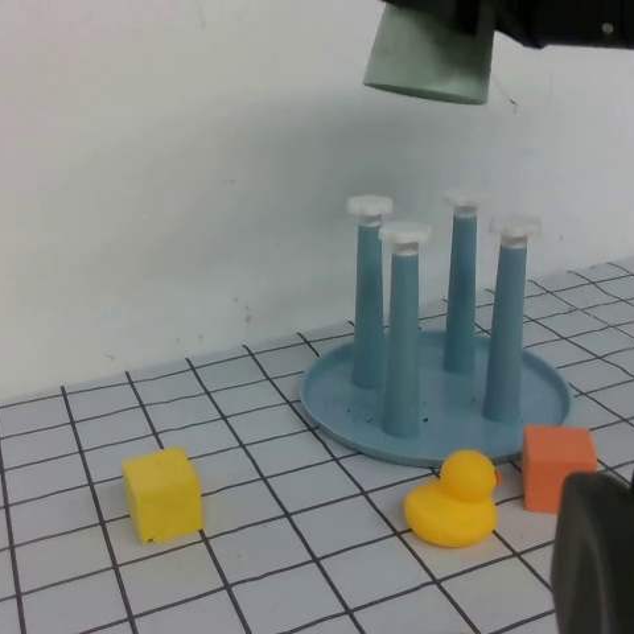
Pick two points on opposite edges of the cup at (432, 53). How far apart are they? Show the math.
Actual span ≈ 5.8 cm
Endpoints: (373, 47), (490, 59)
Apparent span = √((490 − 373)² + (59 − 47)²) = 118 px
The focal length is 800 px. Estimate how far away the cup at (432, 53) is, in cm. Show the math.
Distance = focal length × actual span / apparent span = 800 × 5.8 / 118 = 39.3 cm
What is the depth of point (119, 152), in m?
0.56
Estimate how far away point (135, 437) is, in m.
0.53
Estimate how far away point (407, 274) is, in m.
0.48
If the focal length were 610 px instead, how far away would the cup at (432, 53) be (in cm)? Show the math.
Distance = focal length × actual span / apparent span = 610 × 5.8 / 118 = 30.0 cm
